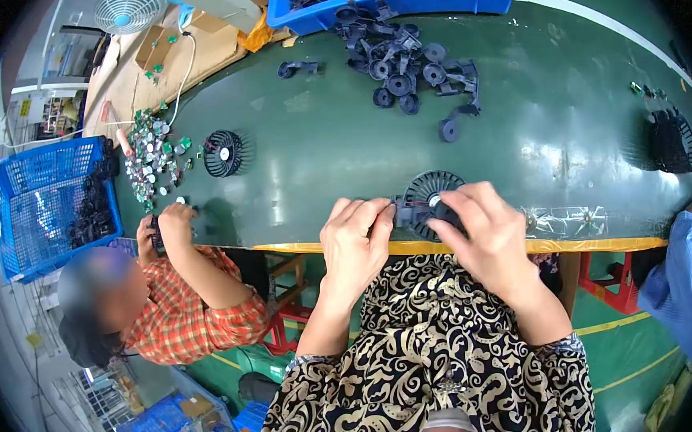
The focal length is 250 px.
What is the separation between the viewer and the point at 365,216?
0.276 m

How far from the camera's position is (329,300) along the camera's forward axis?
297mm

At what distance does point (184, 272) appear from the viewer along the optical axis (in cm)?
38.3

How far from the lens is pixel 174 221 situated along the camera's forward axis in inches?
14.69

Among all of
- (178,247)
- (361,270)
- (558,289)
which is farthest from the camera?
(558,289)

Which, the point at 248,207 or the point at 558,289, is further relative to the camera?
the point at 558,289

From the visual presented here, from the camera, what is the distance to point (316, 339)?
12.86 inches

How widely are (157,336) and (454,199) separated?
647mm

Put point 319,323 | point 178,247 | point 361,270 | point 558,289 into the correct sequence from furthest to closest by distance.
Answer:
1. point 558,289
2. point 178,247
3. point 319,323
4. point 361,270

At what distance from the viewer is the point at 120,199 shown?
65.2 centimetres

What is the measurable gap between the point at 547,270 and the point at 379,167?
3.077 feet

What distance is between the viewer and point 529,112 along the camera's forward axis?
0.788 feet

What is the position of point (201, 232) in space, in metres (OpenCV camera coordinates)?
(-0.309, 0.033, 0.463)

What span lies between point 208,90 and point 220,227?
300 millimetres

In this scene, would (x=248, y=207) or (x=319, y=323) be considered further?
(x=248, y=207)

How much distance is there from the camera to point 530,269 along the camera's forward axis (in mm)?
206

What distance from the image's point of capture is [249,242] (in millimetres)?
437

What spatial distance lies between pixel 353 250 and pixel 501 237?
155mm

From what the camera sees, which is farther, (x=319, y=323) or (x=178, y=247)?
(x=178, y=247)

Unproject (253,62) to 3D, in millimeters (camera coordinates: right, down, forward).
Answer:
(-171, -291, 375)

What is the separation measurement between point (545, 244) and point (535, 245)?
0.018m

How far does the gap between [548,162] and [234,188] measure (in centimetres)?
51.7

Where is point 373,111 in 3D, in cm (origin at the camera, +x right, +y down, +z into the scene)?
(3.9, -14.7, 32.4)
